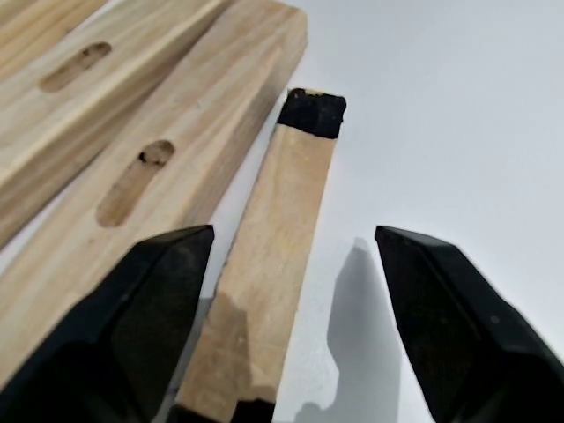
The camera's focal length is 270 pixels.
**What's the camera depth reading for the surface at (50, 266), in millimeters? Leave out the unit.**
85

**Estimate the camera's range to the thin crossbar @ (282, 247). [millimeters] Leave out the unit.**
93

**Which has more distance from the camera: the surface at (307, 152) or the surface at (394, 241)?**
surface at (307, 152)

